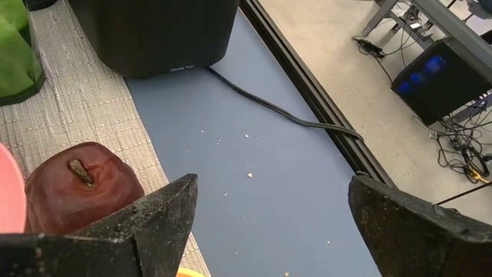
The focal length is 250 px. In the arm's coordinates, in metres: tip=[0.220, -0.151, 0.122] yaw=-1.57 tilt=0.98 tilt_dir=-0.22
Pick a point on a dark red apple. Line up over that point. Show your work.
Dark red apple: at (82, 185)
Going straight down, the gripper lands at: (210, 241)
Gap right in the image ~ -0.092 m
Gap up in the image ~ 0.013 m
Image right, in the arm's axes = (cos(yaw), sin(yaw)) = (cos(-1.57), sin(-1.57)) = (0.001, -1.000)
Image up, in the arm's axes = (-sin(yaw), cos(yaw)) = (1.000, 0.001)
Move = gap right * image right + gap up * image up = -0.092 * (0.001, -1.000) + 0.013 * (1.000, 0.001) = (0.013, 0.092) m
Target = tip + move = (0.220, -0.151) + (0.013, 0.092) = (0.233, -0.059) m
Length of the move = sqrt(0.013**2 + 0.092**2) = 0.093 m
Lined up before moving (within 0.02 m)? 0.093 >= 0.02, so no
